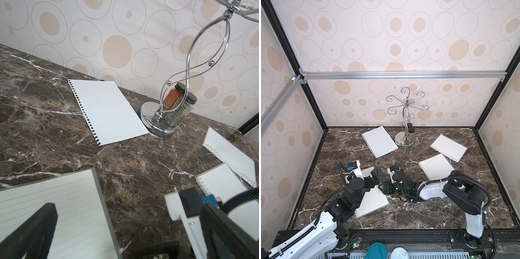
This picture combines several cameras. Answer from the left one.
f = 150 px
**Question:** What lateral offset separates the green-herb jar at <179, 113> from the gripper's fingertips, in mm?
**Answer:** 162 mm right.

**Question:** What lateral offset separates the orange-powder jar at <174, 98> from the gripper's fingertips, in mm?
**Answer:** 151 mm right.

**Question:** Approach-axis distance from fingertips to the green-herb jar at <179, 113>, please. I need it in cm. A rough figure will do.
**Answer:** About 36 cm.

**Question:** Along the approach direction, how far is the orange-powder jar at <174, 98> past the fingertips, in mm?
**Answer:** About 395 mm.

